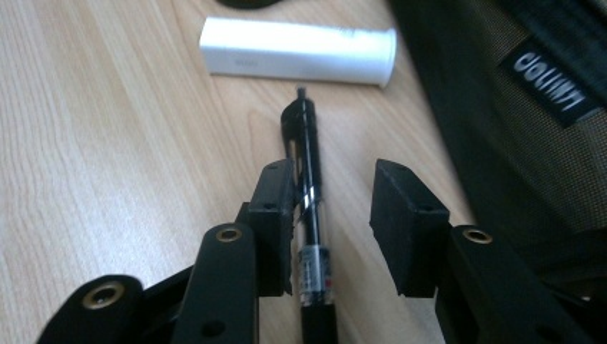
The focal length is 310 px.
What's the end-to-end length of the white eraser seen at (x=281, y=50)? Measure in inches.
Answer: 3.5in
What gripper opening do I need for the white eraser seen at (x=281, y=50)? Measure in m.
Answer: 0.024m
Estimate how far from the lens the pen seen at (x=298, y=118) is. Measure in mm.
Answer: 130mm
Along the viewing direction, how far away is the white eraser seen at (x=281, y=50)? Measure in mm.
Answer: 142mm
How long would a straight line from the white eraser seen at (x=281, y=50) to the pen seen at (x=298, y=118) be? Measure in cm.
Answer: 3.6cm
